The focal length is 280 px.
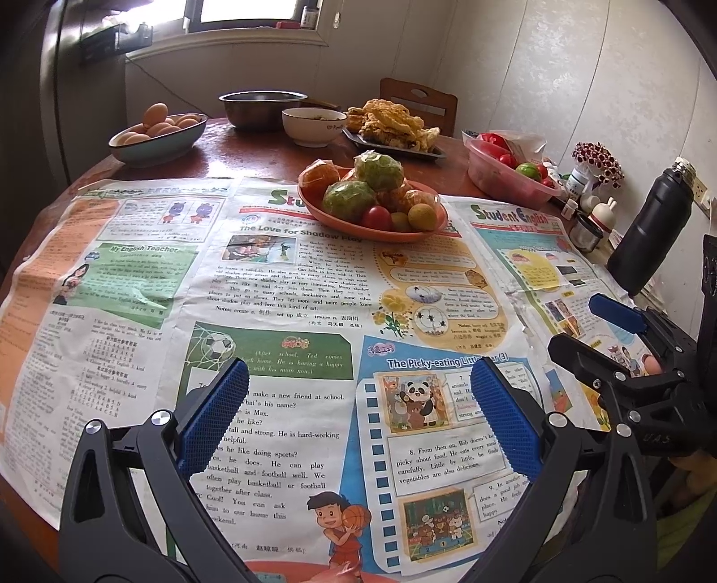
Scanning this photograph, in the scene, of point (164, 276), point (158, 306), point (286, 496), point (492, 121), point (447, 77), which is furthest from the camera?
point (447, 77)

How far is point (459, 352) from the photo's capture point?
0.189m

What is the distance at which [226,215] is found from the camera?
247 millimetres

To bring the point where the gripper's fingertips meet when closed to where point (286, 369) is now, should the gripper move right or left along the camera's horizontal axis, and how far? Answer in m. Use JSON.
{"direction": "left", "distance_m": 0.043}

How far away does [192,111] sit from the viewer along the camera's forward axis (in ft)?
2.840

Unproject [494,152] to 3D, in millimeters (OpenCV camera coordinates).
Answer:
(296, -291, 496)

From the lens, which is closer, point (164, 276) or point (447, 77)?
point (164, 276)

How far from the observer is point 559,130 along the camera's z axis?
0.688 meters

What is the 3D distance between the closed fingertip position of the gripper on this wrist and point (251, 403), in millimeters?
66

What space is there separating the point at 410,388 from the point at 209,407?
4.82 inches

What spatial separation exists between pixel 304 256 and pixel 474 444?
7.49 inches

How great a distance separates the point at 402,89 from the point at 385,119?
784mm

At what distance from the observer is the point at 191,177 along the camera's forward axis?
0.980 ft

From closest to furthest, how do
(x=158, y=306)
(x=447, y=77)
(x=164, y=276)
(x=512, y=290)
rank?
(x=158, y=306) < (x=164, y=276) < (x=512, y=290) < (x=447, y=77)

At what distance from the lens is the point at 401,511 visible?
107 millimetres

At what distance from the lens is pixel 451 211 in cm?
34.1

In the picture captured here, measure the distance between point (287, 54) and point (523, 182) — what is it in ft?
3.732

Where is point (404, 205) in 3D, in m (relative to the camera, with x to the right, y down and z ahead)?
(0.046, -0.082, 0.265)

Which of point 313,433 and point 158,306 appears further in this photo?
point 158,306

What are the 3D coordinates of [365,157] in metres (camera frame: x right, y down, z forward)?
(0.007, -0.127, 0.251)

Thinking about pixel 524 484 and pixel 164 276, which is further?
pixel 164 276

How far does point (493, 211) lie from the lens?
0.373 metres

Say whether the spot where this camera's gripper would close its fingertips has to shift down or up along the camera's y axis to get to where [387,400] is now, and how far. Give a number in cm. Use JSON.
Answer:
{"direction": "down", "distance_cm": 3.2}

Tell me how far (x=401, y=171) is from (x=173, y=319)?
239 millimetres

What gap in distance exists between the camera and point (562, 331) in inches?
9.01

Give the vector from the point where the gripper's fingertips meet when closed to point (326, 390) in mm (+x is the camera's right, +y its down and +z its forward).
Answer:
(-19, 25, 21)

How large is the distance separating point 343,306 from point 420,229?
0.348ft
